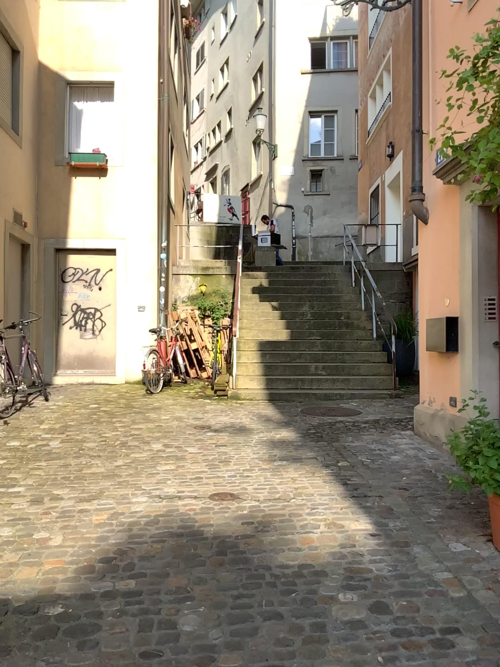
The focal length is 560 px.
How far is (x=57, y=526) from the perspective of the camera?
315 cm

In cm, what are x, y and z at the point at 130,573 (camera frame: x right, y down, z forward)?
(-57, 113, 260)

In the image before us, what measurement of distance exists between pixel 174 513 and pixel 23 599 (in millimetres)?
1061

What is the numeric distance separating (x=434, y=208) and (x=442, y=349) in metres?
1.19

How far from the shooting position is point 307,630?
7.00 feet

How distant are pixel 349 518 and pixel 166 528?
1038 millimetres

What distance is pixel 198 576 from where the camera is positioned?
8.40ft

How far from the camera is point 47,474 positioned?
408 centimetres

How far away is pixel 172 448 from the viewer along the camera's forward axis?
187 inches

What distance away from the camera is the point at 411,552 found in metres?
2.76

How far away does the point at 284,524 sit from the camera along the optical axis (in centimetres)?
314

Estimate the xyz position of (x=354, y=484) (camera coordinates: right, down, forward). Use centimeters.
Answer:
(70, 104, 376)

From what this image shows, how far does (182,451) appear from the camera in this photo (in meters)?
4.66

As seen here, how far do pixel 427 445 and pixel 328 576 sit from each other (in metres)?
2.41

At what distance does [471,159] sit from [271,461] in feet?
8.56

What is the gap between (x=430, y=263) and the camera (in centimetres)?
486

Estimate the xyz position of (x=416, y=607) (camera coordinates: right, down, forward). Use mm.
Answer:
(681, 1132, 2283)
